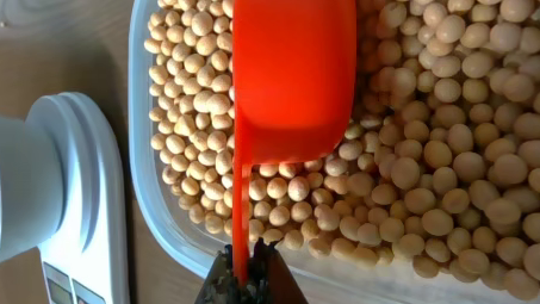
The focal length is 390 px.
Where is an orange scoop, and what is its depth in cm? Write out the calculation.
Position in the image: (293, 41)
Edges: (235, 114), (349, 114)
Size in pixels = 349 - 235 = 114 px
Real size ~ 2.8 cm
Depth = focal length * real size / size in pixels = 390 * 2.8 / 114 = 9.6 cm
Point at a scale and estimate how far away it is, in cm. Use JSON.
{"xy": [84, 250], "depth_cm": 30.8}
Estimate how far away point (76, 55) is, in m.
0.365
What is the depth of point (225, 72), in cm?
13.4
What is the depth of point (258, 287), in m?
0.078
